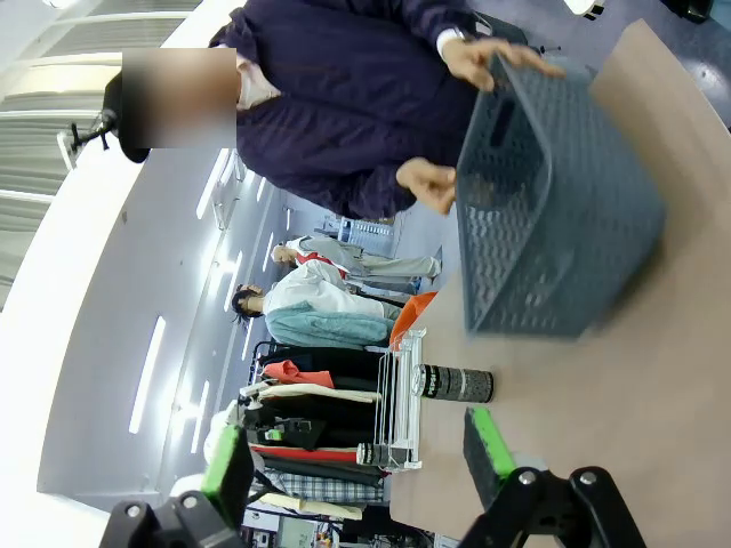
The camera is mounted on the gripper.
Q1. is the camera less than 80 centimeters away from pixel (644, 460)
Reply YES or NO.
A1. YES

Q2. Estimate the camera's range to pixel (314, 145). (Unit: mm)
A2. Depth: 789 millimeters.

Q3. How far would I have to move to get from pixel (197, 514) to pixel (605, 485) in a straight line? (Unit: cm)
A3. About 10.3 centimeters apart.

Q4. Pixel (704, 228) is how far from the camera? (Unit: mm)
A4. Approximately 337 millimeters.

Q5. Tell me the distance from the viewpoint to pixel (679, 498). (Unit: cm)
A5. Around 28.9 centimeters.

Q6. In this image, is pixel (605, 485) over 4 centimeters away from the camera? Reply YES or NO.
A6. YES

